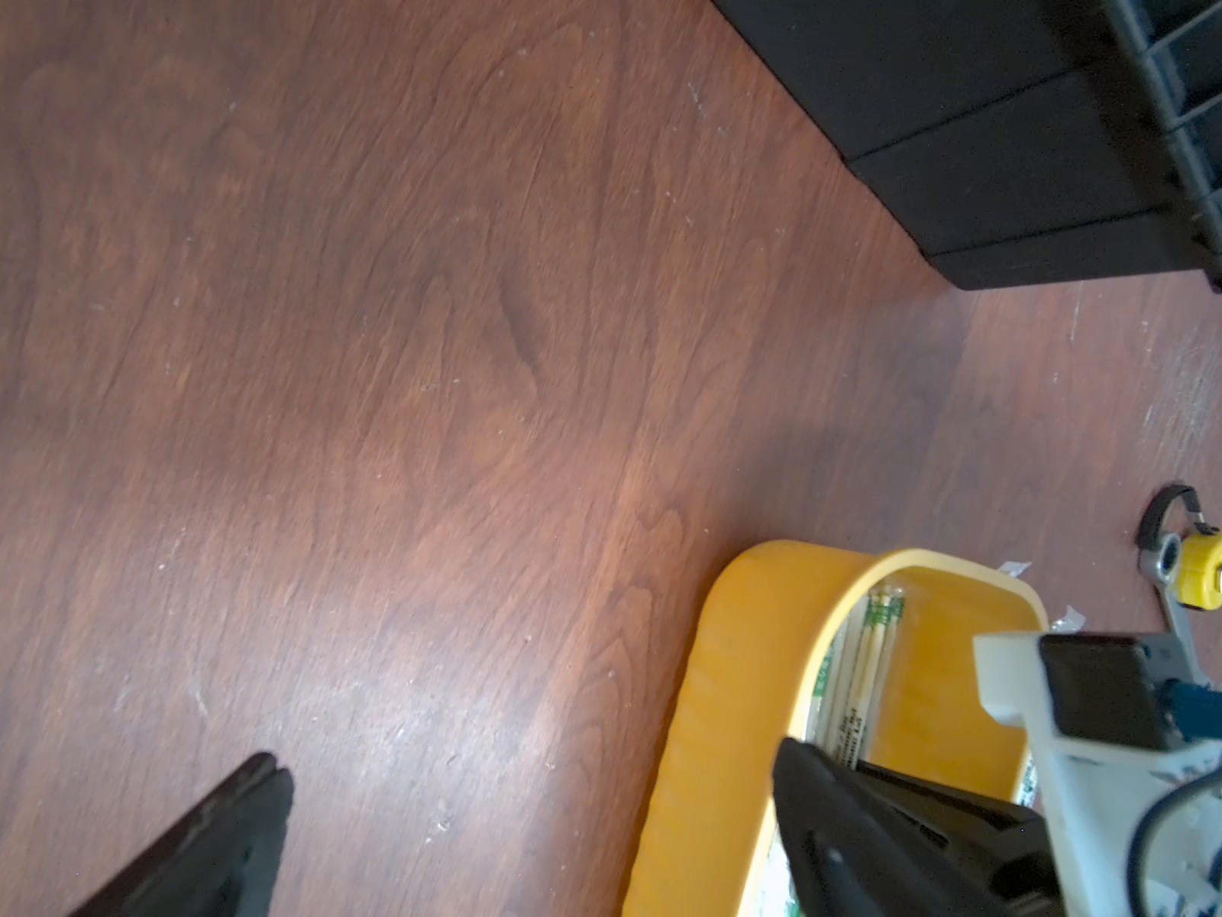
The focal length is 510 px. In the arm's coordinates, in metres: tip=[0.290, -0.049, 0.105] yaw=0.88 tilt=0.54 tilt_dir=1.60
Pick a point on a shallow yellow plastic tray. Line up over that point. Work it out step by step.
Shallow yellow plastic tray: at (780, 600)
Going straight down, the gripper lands at: (430, 589)
Error right in the image ≈ 0.128 m
Error up in the image ≈ -0.011 m
Image right, in the arm's axes = (cos(yaw), sin(yaw)) = (cos(0.88), sin(0.88)) = (0.637, 0.771)
Image up, in the arm's axes = (-sin(yaw), cos(yaw)) = (-0.771, 0.637)
Move = error right · image right + error up · image up = 0.128 · (0.637, 0.771) + (-0.011) · (-0.771, 0.637) = (0.090, 0.092) m
New position = tip + move = (0.290, -0.049) + (0.090, 0.092) = (0.380, 0.043) m
Length of the move = √(0.090² + 0.092²) = 0.129 m
Already lined up (within 0.02 m)? 0.129 ≥ 0.02, so no
